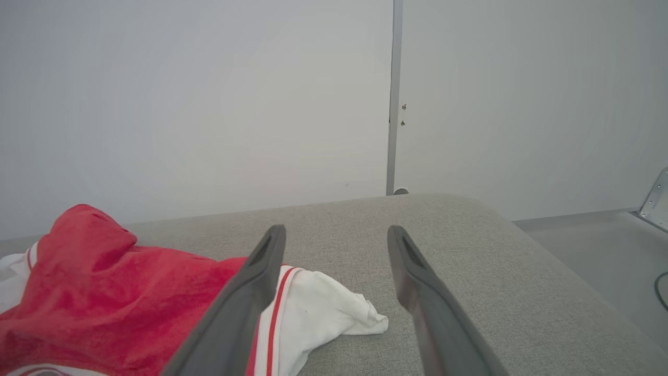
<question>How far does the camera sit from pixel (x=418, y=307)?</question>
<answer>about 7.4 centimeters</answer>
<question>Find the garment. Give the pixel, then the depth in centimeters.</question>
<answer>(x=104, y=277), 21.9 centimeters</answer>
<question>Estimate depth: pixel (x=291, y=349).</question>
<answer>about 20.2 centimeters</answer>
